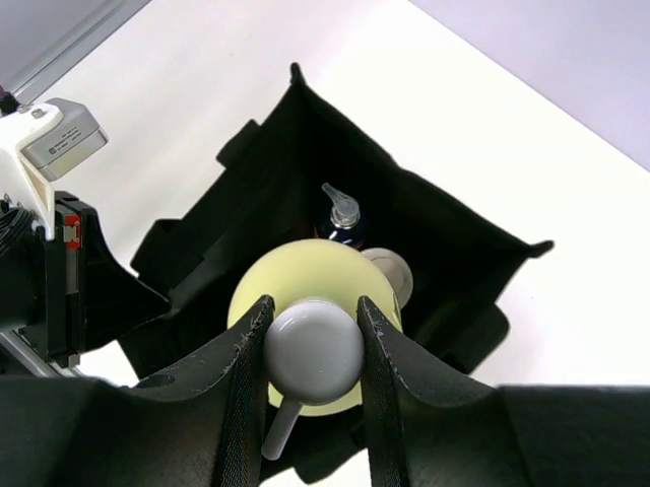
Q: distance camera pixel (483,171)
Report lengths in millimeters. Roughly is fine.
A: 567 mm
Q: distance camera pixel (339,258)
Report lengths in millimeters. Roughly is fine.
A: 157 mm
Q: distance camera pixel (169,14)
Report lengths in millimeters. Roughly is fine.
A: 606 mm
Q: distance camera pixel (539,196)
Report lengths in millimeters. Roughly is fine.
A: 562 mm
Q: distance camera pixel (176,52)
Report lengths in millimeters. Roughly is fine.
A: 591 mm
